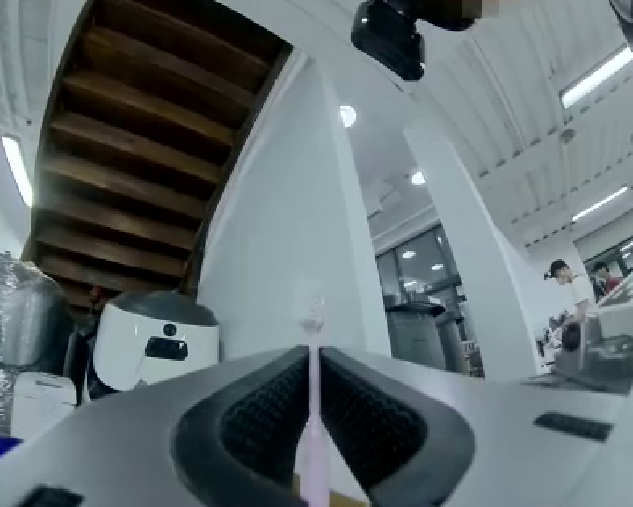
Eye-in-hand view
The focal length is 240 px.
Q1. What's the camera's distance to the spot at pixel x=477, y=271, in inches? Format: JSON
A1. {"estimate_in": 41.5}

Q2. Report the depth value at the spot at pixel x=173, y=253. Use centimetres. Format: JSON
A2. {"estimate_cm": 164.3}

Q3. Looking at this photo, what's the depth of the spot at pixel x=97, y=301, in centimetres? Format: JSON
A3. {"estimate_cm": 134.9}

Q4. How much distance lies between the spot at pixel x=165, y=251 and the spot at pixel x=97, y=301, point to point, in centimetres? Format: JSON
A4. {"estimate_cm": 61.1}

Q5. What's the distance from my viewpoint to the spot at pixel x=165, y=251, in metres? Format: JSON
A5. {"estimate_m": 1.611}

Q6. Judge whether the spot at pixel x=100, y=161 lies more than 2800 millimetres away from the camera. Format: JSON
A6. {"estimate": false}

